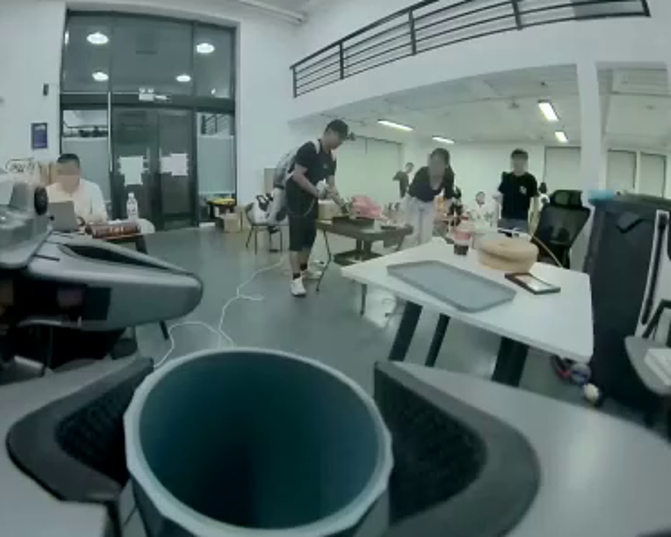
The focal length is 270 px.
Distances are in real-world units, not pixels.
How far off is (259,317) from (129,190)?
4.139m

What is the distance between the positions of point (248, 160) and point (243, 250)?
8.312ft

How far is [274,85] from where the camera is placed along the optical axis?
5.026 meters

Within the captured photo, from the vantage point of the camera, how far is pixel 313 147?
7.881 feet

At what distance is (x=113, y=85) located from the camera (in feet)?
10.363

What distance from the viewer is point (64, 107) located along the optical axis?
8.827ft

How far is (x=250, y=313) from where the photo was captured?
2.049 m

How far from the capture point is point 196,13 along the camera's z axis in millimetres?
3481

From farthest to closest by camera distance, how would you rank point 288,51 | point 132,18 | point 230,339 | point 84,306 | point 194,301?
1. point 288,51
2. point 132,18
3. point 230,339
4. point 194,301
5. point 84,306

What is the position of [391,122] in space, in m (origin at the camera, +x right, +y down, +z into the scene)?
(1.319, -3.059, 5.488)

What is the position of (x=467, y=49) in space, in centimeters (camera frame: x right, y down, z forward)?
(178.6, -254.6, 274.1)

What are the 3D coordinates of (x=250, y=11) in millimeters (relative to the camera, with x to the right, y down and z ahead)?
(-1449, -5415, 4119)

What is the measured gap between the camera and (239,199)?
5329mm

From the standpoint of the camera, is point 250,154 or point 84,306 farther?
point 250,154

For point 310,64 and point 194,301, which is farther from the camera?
point 310,64

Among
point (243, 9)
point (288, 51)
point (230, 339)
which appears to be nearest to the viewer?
point (230, 339)

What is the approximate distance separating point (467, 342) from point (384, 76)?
12.510 ft

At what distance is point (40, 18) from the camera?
1.655m

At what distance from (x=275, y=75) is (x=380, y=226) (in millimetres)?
4935

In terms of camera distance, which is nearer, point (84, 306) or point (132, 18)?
point (84, 306)

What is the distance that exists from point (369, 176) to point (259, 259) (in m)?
4.651

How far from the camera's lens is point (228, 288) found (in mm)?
2453

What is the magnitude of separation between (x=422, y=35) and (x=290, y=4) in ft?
10.793
